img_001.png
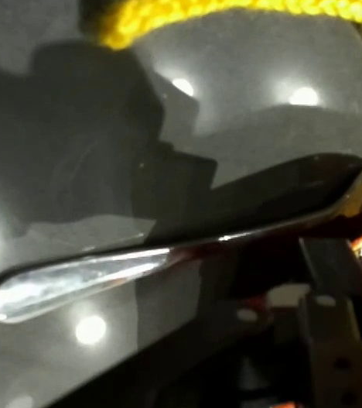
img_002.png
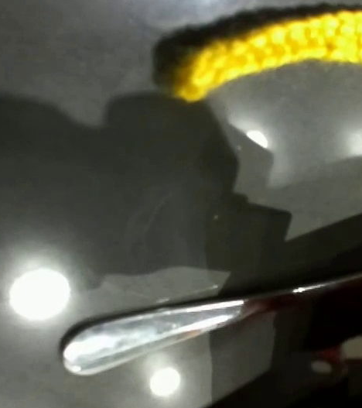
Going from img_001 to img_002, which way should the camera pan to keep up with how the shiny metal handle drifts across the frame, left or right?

right

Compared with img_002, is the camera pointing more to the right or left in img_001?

right

